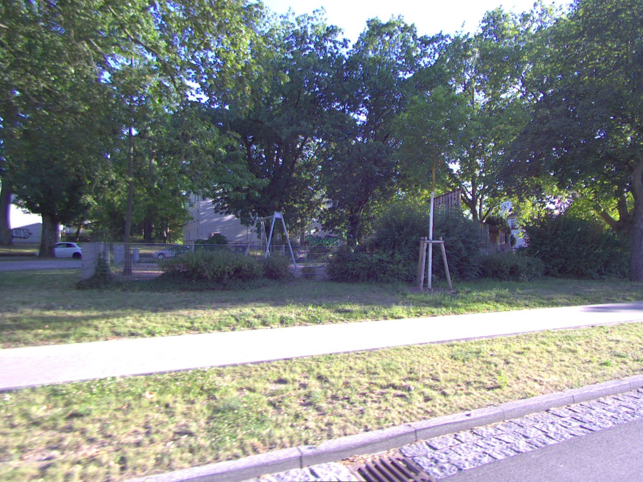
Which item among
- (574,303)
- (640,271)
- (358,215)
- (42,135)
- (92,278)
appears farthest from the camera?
(358,215)

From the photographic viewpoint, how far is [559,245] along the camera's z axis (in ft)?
49.1

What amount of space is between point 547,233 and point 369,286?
9742 mm

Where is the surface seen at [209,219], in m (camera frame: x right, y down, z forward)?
(-16.34, -2.99, 58.85)

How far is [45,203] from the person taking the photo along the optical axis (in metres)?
25.0

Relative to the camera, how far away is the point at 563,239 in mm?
14851

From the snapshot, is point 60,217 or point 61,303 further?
point 60,217

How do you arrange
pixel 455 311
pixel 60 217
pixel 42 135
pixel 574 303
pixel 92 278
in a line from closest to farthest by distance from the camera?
1. pixel 455 311
2. pixel 574 303
3. pixel 92 278
4. pixel 42 135
5. pixel 60 217

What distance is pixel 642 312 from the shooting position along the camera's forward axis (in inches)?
313

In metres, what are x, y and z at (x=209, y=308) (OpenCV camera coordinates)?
(-2.00, 1.16, 7.17)

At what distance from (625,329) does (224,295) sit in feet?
24.4

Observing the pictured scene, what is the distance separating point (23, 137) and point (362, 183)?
20.0 meters

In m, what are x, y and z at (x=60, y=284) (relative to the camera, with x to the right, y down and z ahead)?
(-6.06, 0.97, 9.48)

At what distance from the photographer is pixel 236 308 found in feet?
24.0

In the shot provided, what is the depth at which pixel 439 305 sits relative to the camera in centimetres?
846

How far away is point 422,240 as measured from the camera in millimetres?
10198

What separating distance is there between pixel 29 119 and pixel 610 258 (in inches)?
772

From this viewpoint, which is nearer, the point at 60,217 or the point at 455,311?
the point at 455,311

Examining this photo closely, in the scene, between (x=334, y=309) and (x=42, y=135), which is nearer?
(x=334, y=309)

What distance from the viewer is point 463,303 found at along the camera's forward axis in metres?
8.69

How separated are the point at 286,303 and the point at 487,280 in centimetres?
735

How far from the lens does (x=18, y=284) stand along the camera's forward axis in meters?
9.85

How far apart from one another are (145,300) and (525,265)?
12357mm
